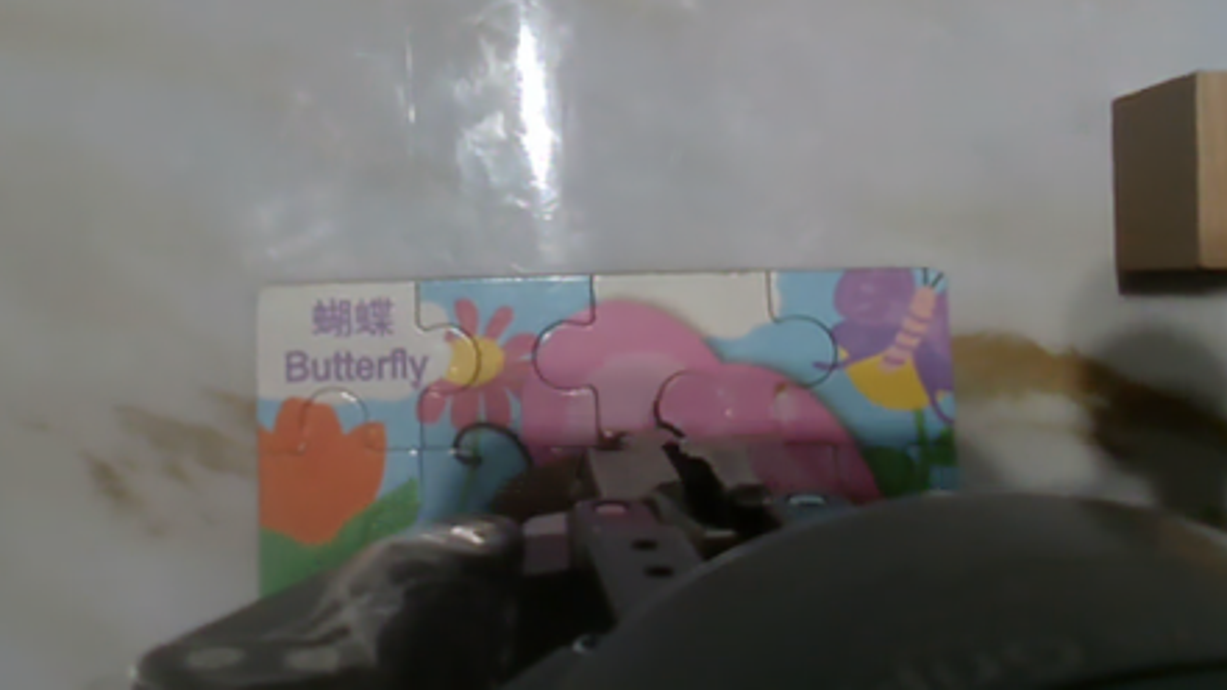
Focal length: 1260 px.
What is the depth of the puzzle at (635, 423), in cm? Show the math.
True size ~ 12.0 cm
Opposite edges: (259, 439), (951, 410)
Size in the image = sqrt((951 - 259)**2 + (439 - 410)**2) = 693 px
Distance = focal length * true size / size in the image = 1260 * 12.0 / 693 = 21.8 cm
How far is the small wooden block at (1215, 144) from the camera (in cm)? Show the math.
True size ~ 3.0 cm
Opposite edges: (1215, 73), (1215, 271)
Size in the image = 271 - 73 = 198 px
Distance = focal length * true size / size in the image = 1260 * 3.0 / 198 = 19.1 cm
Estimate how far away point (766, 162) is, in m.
0.223
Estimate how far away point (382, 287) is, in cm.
22.4
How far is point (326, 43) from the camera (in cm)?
22.9
